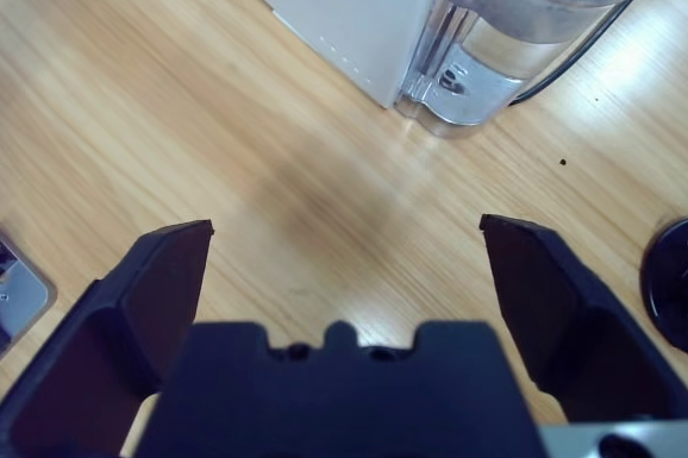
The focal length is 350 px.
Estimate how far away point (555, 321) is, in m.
0.081
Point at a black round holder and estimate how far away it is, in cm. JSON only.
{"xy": [681, 300], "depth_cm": 26.1}
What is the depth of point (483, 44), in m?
0.180
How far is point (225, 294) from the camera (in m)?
0.259
